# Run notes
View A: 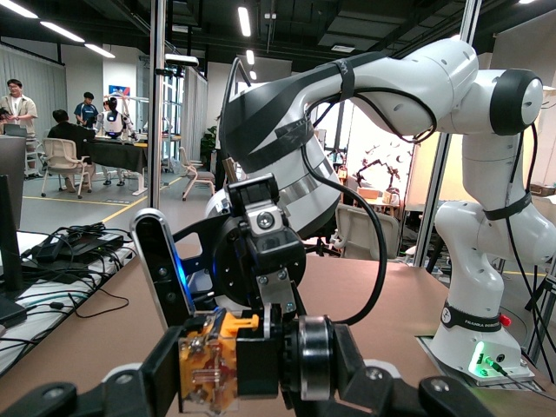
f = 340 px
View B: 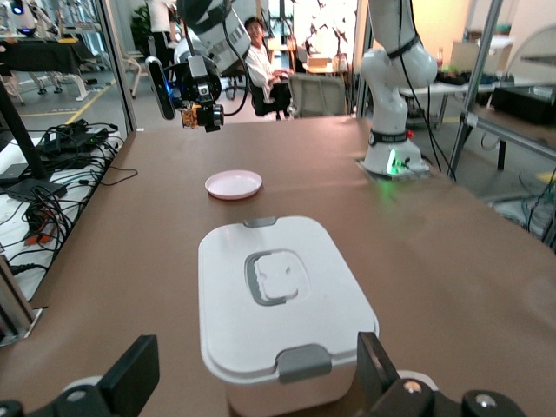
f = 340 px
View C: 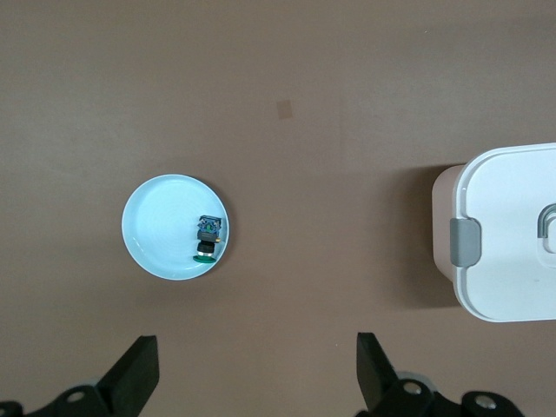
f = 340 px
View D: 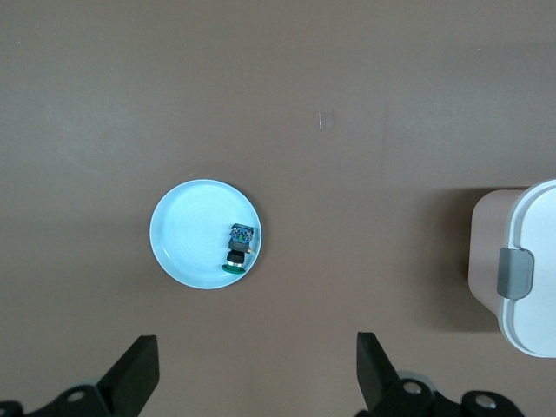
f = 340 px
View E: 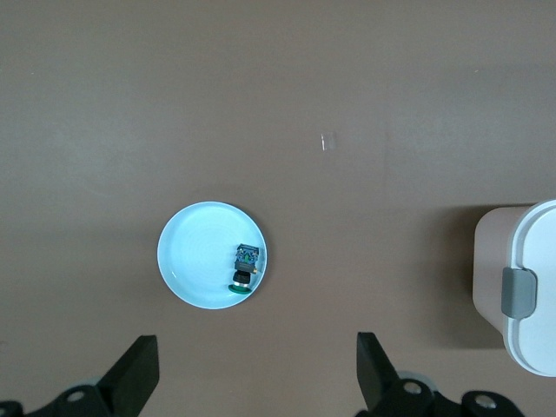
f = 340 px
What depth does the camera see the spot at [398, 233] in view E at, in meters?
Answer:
0.575 meters
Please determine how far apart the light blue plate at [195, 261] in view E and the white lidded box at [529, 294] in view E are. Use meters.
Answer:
0.492 meters
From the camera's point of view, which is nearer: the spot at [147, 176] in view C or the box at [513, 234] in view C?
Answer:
The box at [513, 234] in view C
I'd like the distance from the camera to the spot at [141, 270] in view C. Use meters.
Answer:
0.606 meters
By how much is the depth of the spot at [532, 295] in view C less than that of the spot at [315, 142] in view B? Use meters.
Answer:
1.033 meters
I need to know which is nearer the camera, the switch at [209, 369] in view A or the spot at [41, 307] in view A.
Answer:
The switch at [209, 369] in view A
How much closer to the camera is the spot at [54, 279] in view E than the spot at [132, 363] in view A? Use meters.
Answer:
0.127 meters
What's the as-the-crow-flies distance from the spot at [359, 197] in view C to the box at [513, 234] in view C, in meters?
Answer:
0.232 meters
